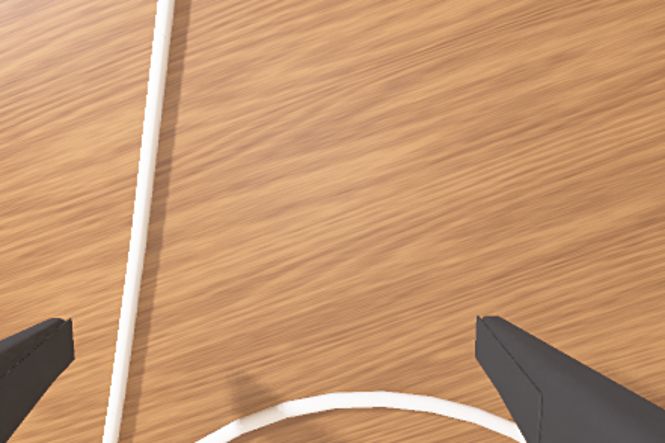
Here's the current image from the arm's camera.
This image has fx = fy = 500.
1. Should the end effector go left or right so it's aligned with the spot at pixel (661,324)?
right
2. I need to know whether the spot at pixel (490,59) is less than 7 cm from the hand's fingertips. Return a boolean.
false
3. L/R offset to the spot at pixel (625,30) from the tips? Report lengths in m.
0.103 m right
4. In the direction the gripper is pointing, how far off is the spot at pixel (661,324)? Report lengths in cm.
3.0 cm
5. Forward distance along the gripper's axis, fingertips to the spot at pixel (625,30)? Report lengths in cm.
3.2 cm
